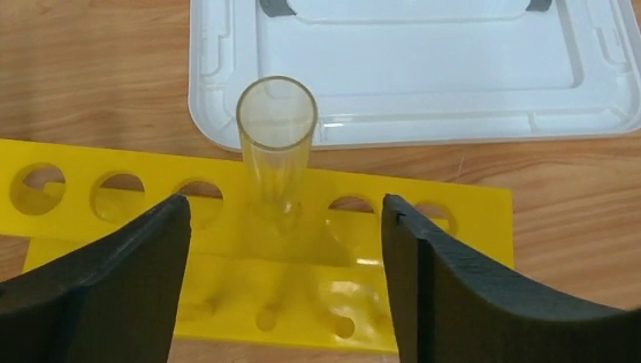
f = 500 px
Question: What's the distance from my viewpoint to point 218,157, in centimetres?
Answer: 29.6 cm

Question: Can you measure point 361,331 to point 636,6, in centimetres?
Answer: 30.2 cm

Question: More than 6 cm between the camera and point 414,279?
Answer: yes

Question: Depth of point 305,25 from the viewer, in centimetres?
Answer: 31.9 cm

